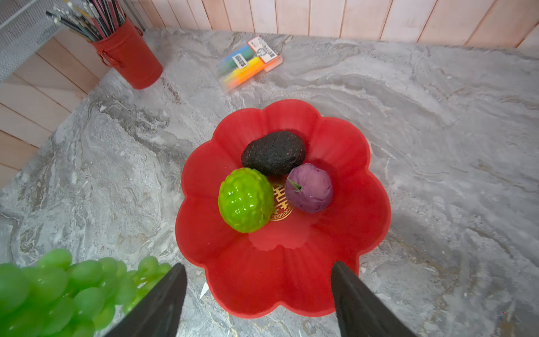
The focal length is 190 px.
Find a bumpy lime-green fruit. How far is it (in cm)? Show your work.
Position in the image: (244, 200)
Edge pixels: (224, 180), (270, 220)
Size in the image = √((270 − 224)² + (220 − 180)²) = 61 px
Actual size ≈ 7.4 cm
Depth = focal length × actual size ÷ size in the image = 190 × 7.4 ÷ 61 = 23.0 cm
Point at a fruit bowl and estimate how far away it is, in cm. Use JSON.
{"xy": [262, 297], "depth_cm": 19.4}
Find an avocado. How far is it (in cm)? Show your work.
Position in the image: (274, 153)
Edge pixels: (264, 136), (283, 176)
Size in the image = √((283 − 264)² + (176 − 136)²) = 44 px
Actual size ≈ 5.9 cm
Depth = focal length × actual size ÷ size in the image = 190 × 5.9 ÷ 44 = 25.5 cm
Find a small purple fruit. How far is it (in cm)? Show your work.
Position in the image: (309, 188)
Edge pixels: (287, 176), (331, 201)
Size in the image = √((331 − 287)² + (201 − 176)²) = 51 px
Actual size ≈ 5.9 cm
Depth = focal length × actual size ÷ size in the image = 190 × 5.9 ÷ 51 = 22.0 cm
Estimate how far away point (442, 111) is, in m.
0.28
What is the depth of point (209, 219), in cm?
25.5
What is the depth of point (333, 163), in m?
0.26
